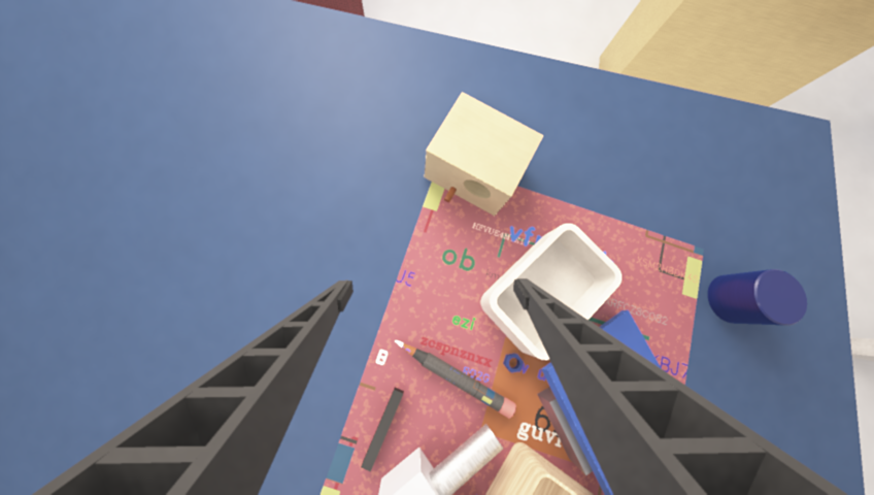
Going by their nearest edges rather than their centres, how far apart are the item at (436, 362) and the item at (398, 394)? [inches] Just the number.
1.1

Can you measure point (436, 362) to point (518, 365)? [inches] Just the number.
3.2

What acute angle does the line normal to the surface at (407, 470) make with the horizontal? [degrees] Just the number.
0

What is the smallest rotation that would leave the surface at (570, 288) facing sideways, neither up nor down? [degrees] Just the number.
90

